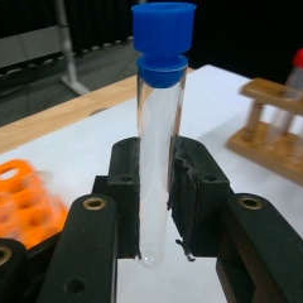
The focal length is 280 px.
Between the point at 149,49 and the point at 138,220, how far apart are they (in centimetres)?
4.9

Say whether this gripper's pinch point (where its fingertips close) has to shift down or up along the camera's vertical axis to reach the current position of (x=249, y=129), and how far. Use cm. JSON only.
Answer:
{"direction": "up", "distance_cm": 3.4}

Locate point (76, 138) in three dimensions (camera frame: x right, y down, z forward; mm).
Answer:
(-103, -18, 369)

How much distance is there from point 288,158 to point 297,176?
0.024 m

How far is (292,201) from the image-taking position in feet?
0.958

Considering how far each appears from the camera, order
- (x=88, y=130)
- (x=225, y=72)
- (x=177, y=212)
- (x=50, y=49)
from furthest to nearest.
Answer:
(x=50, y=49) > (x=225, y=72) > (x=88, y=130) > (x=177, y=212)

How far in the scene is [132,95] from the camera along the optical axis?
504mm

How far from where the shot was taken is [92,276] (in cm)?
4.9

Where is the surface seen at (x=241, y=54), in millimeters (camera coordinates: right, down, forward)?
(345, -372, 1082)

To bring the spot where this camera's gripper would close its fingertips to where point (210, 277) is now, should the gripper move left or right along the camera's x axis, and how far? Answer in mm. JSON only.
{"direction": "right", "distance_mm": 47}

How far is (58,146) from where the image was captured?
0.353 metres

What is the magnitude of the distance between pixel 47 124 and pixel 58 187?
165 mm

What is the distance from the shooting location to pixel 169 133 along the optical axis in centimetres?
7.6

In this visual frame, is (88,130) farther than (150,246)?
Yes

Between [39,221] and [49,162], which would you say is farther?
[49,162]

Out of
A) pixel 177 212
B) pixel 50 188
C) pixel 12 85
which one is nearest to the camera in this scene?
pixel 177 212

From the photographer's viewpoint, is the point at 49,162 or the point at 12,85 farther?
the point at 12,85

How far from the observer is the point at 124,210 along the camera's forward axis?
79 millimetres

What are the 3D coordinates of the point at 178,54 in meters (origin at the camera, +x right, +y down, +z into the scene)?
(0.006, -0.022, 0.064)

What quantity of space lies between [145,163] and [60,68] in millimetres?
2179

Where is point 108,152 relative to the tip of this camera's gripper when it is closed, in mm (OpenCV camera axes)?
(-56, -7, 232)

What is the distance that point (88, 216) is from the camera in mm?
65

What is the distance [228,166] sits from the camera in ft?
1.088

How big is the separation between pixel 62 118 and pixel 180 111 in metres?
0.401

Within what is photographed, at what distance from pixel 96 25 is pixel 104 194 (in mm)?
2397

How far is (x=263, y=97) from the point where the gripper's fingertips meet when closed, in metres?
0.221

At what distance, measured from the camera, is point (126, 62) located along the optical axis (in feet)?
7.024
